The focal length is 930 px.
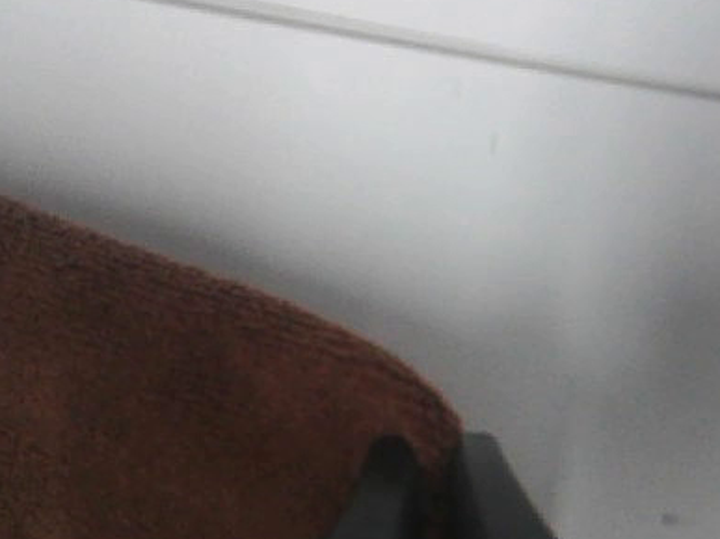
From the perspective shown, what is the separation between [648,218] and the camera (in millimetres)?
187

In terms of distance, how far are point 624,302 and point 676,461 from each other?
33 millimetres

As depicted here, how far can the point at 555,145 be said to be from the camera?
0.627 feet

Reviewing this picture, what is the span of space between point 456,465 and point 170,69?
123 millimetres

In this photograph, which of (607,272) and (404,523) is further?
(607,272)

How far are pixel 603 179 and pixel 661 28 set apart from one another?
0.036 m

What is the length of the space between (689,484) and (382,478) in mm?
97

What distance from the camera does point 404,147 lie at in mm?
192

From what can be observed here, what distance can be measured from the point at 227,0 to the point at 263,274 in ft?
0.198

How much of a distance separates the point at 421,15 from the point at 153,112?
60mm

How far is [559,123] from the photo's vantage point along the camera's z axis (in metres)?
0.192

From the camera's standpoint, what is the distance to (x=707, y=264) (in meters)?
0.185

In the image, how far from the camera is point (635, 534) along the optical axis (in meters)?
0.174

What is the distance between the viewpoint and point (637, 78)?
0.193 m

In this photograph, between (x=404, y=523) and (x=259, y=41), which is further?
(x=259, y=41)

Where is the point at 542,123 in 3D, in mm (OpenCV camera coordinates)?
(38, -31, 192)

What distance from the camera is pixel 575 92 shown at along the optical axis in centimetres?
19.3

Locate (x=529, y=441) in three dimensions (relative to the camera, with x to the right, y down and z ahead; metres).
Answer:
(0.033, 0.033, 0.179)

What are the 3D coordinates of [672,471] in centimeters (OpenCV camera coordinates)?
(6.0, 3.9, 17.7)

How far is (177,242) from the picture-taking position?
0.624 ft
